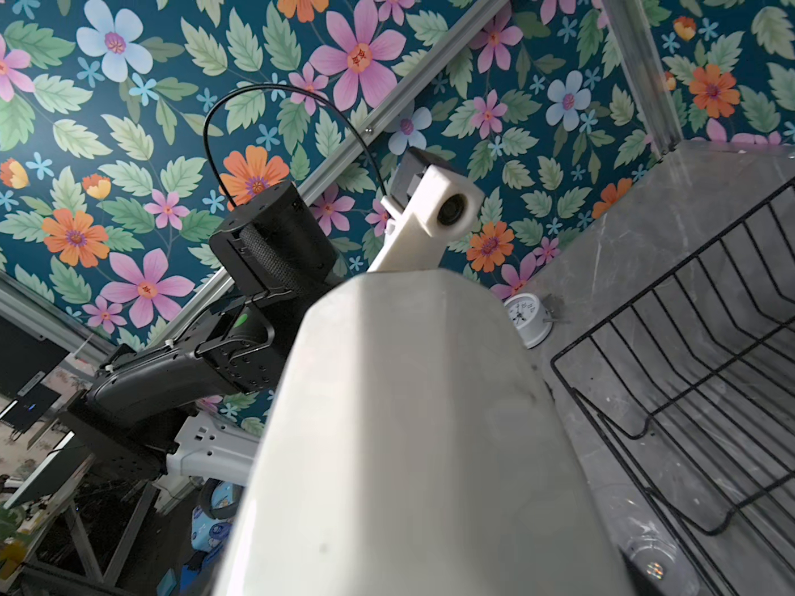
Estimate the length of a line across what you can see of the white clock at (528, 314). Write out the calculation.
True size ≈ 8.6 cm
Endpoints: (517, 294), (543, 340)
Apparent size = √((543 - 517)² + (340 - 294)²) = 53 px
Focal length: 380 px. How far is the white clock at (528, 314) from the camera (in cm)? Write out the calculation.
Distance from the camera = focal length × true size / apparent size = 380 × 8.6 / 53 = 61.7 cm
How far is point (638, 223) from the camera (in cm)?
65.0
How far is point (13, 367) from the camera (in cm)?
73.0
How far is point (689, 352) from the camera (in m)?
0.459
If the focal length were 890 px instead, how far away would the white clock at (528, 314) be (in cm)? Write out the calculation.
Distance from the camera = focal length × true size / apparent size = 890 × 8.6 / 53 = 144.4 cm
